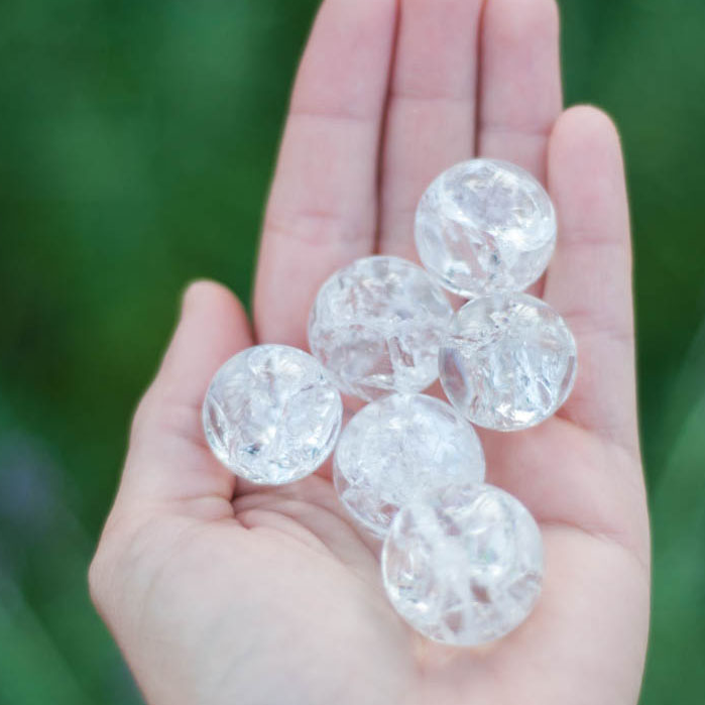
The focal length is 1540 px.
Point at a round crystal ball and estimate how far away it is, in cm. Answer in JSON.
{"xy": [463, 564], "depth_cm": 28.2}
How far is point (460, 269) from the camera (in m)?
0.328
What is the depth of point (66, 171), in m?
0.410
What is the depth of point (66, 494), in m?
0.394
